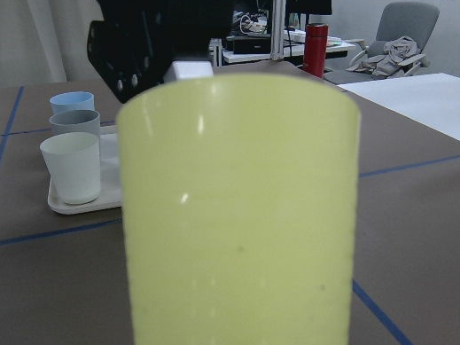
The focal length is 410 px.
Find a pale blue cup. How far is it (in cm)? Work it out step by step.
Location: (66, 101)
Endpoints: (51, 104), (93, 99)
Apparent size = sqrt((93 - 51)^2 + (104 - 99)^2) = 42 px
Real size ≈ 7.3 cm
Distance from the camera = focal length * real size / apparent size = 410 * 7.3 / 42 = 71.3 cm
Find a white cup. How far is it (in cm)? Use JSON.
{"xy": [70, 154], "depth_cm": 52.6}
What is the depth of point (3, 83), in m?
1.628
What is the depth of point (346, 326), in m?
0.121
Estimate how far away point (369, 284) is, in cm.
42.4
